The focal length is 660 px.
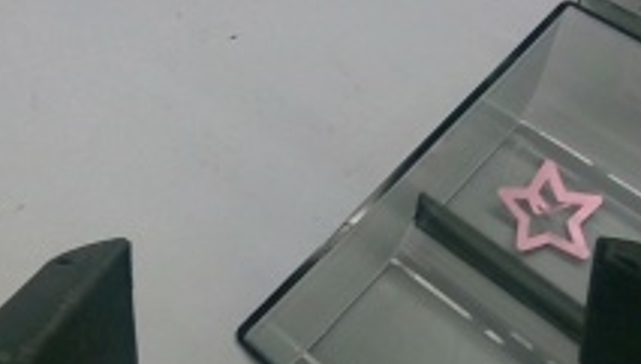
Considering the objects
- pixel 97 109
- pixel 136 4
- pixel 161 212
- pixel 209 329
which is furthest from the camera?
pixel 136 4

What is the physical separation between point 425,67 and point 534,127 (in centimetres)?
4.4

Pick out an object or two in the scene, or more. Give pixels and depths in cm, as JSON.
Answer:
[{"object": "box", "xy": [449, 362], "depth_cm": 17.2}, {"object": "small pink star-shaped clip", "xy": [549, 212], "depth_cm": 19.3}]

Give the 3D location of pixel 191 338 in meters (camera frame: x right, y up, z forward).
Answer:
(-0.037, -0.044, 0.180)

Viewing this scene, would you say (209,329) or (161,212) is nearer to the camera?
(209,329)

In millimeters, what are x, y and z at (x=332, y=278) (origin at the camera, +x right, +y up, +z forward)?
(3, -24, 158)

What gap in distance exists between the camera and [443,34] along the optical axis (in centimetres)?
23.8

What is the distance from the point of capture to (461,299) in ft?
0.593

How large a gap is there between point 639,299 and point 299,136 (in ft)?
0.467

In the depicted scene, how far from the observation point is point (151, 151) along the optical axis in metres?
0.215

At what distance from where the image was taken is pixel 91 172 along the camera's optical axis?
0.212 m

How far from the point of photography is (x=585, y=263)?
18.3 cm

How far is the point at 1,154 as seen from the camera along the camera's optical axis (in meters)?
0.216

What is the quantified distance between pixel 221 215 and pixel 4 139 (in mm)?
82

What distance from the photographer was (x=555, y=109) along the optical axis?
0.683 ft

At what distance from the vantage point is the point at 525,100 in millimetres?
201

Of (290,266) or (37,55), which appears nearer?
(290,266)

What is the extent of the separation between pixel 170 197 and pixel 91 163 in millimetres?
31
